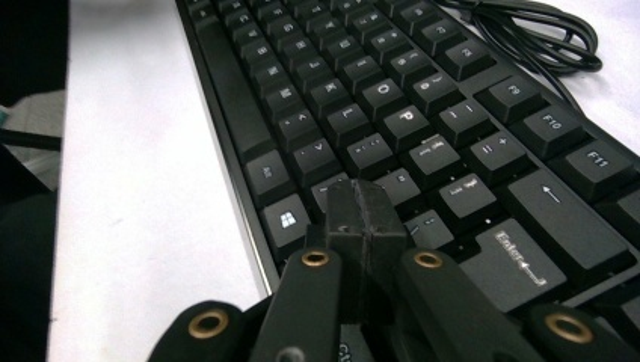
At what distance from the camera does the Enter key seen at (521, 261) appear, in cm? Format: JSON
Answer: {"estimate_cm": 9.4}
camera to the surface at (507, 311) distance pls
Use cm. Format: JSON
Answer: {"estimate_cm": 8.9}
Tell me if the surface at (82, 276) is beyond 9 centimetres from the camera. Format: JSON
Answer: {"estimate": true}
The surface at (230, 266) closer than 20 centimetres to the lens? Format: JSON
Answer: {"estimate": true}
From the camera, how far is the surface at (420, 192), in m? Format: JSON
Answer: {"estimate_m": 0.112}
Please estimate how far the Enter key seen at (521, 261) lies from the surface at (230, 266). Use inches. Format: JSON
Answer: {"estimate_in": 4.0}
